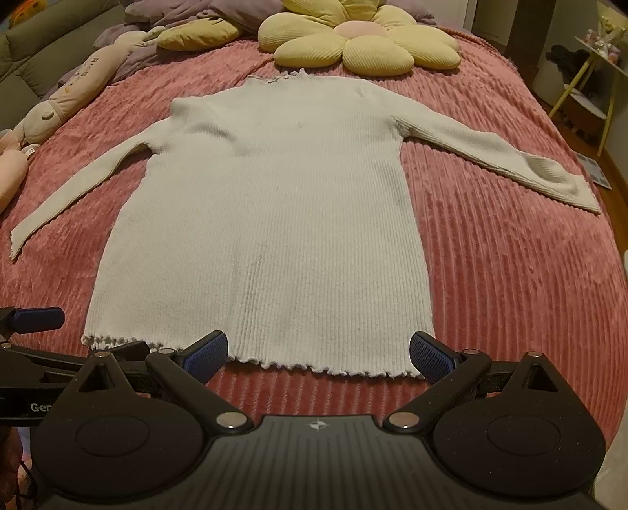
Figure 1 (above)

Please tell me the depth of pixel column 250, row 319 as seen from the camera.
approx. 27 centimetres
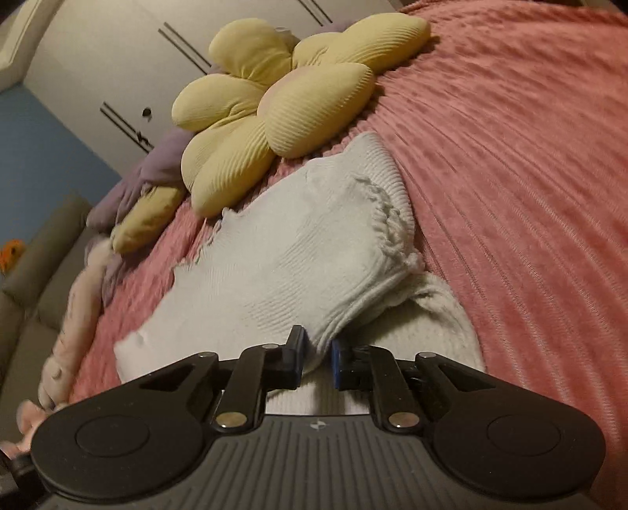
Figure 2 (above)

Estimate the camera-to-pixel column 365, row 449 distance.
approx. 5 centimetres
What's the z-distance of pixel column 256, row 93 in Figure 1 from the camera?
approx. 48 centimetres
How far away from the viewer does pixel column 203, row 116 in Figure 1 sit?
approx. 44 centimetres
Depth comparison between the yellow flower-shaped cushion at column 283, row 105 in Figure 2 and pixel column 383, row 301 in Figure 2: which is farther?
the yellow flower-shaped cushion at column 283, row 105 in Figure 2
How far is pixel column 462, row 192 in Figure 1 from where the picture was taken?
approx. 33 centimetres
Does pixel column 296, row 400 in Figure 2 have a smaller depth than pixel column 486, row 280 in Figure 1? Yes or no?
yes
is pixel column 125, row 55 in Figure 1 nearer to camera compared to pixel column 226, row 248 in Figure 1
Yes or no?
no
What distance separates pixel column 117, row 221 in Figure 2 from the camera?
approx. 87 centimetres
